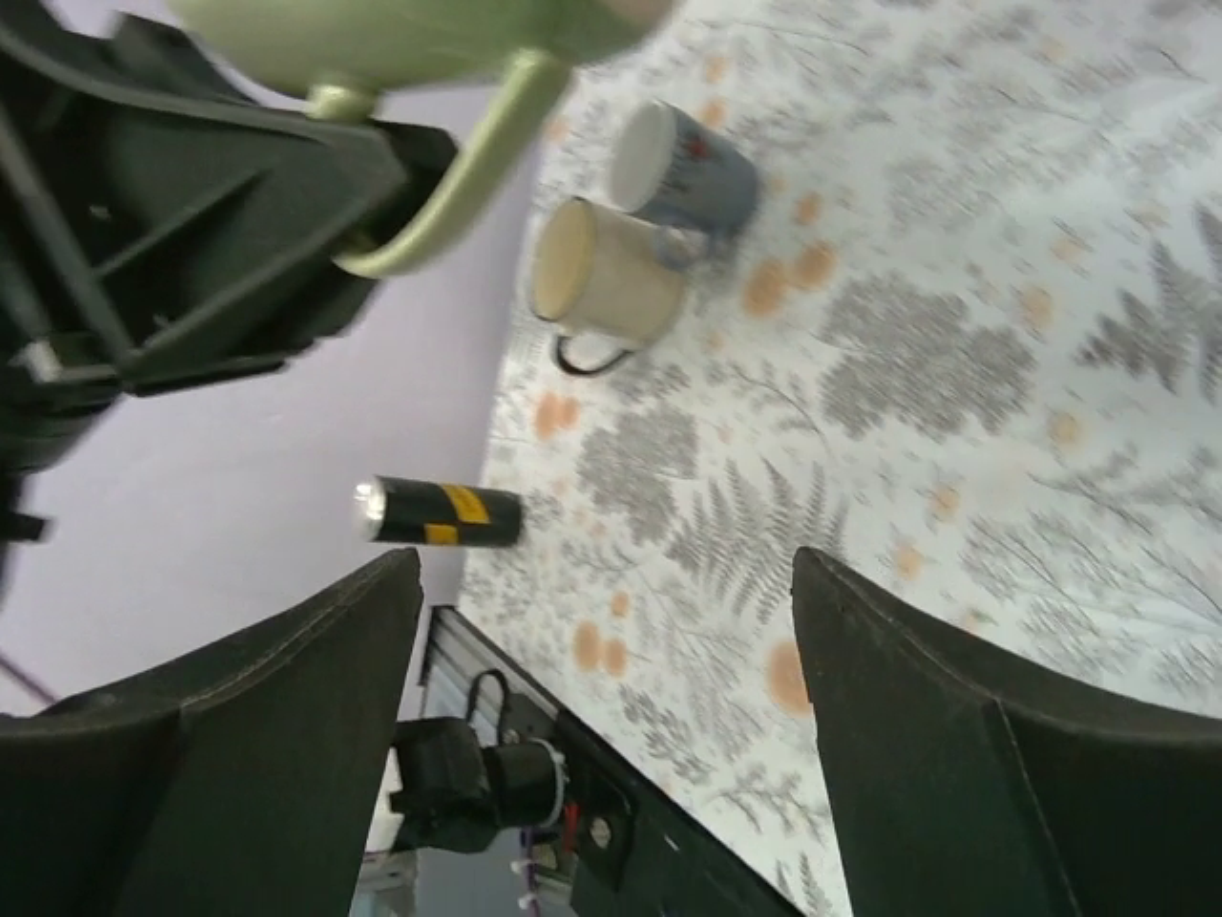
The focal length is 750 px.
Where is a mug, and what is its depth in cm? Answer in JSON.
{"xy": [600, 277], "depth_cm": 50.2}
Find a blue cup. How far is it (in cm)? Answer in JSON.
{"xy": [680, 176], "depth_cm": 44.2}
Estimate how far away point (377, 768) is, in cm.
12.2
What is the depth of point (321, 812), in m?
0.099
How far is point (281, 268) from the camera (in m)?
0.164
